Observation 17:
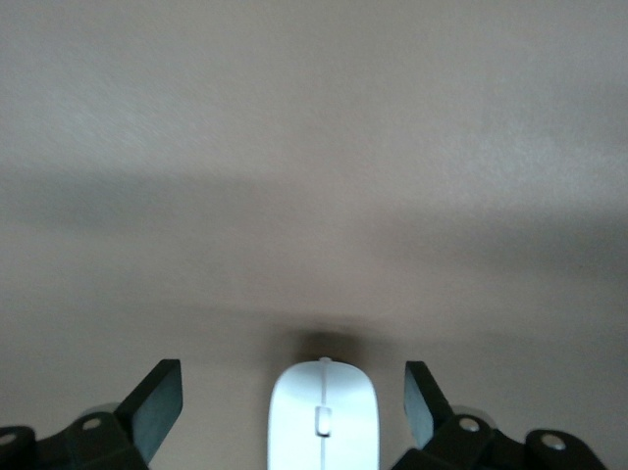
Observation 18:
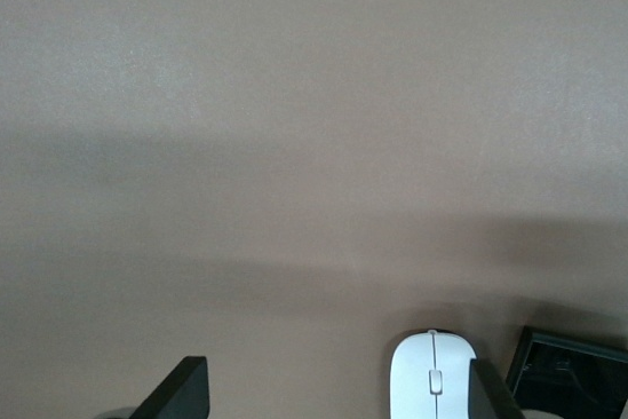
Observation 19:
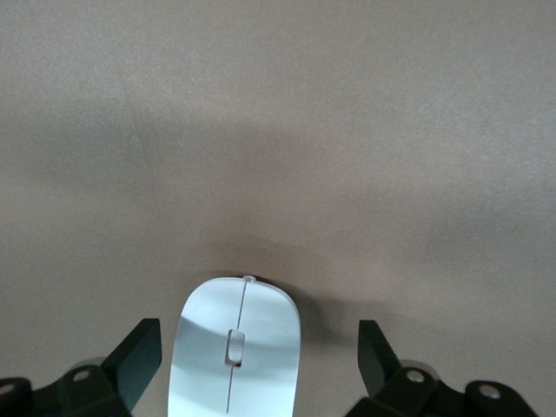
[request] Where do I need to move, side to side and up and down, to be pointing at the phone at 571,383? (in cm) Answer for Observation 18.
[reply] right: 13.7 cm, down: 5.1 cm
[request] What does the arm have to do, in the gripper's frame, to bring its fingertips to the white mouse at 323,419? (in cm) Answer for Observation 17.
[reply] right: 1.4 cm, down: 3.0 cm, forward: 2.3 cm
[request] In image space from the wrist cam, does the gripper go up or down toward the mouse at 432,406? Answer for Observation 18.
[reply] down
